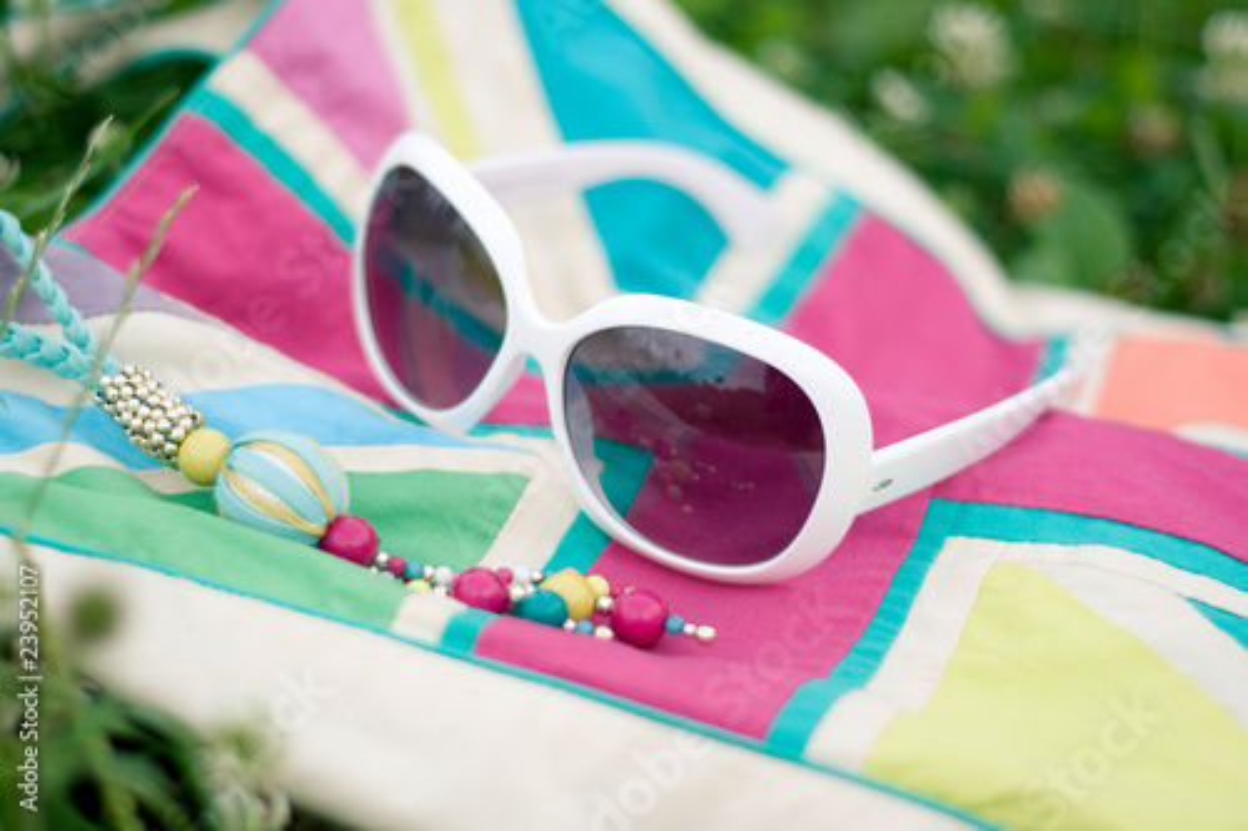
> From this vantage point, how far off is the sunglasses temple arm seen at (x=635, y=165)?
Around 21.1 inches
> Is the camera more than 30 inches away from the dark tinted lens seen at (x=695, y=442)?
No
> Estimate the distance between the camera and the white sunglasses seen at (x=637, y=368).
Around 15.8 inches
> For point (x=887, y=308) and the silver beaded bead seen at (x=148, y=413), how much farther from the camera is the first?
Around 6.3 inches
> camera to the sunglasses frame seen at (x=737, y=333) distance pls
Around 15.1 inches
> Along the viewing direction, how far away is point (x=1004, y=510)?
Around 16.3 inches
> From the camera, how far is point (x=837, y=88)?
Around 28.7 inches
